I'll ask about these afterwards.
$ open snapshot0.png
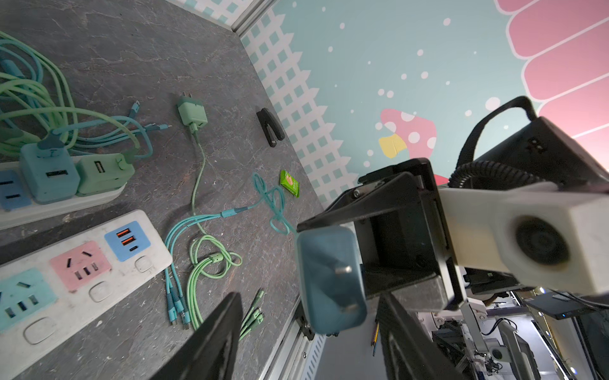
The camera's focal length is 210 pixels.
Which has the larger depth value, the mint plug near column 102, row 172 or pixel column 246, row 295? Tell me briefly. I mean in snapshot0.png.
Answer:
The more distant is pixel column 246, row 295.
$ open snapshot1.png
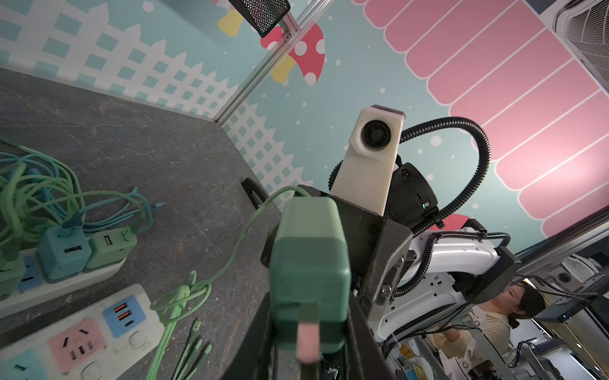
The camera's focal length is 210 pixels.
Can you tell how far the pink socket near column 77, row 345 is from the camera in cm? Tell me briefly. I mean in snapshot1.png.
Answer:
20.9 cm, roughly.
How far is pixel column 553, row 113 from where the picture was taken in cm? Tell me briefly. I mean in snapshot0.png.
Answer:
That's 52.4 cm.
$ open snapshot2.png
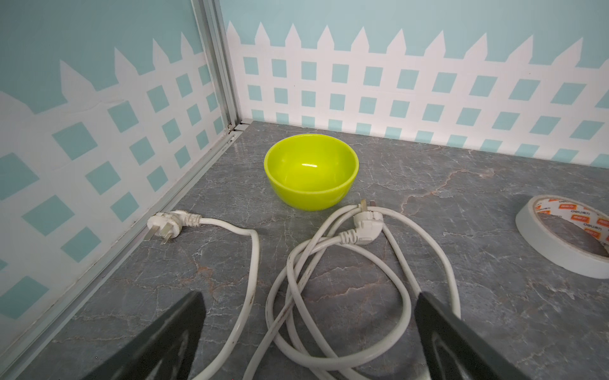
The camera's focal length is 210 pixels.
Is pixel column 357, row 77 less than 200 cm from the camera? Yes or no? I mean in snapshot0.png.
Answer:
yes
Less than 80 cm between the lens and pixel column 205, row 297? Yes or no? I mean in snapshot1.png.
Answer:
yes
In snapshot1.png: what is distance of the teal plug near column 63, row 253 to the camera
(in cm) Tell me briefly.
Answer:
Close to 20.8 cm.
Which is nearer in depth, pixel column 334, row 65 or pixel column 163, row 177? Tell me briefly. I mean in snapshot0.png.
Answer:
It looks like pixel column 163, row 177 is nearer.
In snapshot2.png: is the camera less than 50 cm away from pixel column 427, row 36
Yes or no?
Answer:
yes
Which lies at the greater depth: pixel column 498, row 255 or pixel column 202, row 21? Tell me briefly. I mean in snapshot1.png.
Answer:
Farther: pixel column 202, row 21
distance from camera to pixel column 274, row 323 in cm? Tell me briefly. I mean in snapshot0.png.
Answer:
The camera is 40.9 cm from pixel column 274, row 323.
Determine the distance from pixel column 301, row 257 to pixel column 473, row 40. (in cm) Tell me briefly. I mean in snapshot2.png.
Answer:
roughly 38.5 cm
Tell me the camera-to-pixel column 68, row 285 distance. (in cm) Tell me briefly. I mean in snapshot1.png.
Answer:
About 23.3 cm.
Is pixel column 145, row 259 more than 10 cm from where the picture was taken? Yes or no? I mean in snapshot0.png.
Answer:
yes
